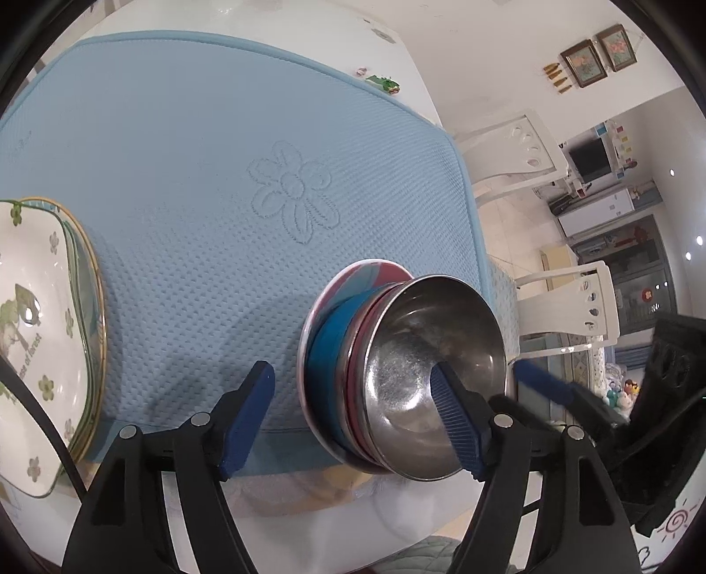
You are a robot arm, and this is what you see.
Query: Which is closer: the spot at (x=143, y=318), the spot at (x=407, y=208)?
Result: The spot at (x=143, y=318).
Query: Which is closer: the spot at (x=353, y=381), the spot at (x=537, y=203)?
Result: The spot at (x=353, y=381).
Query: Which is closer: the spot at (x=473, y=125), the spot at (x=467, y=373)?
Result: The spot at (x=467, y=373).
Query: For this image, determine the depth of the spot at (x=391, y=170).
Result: ~0.293 m.
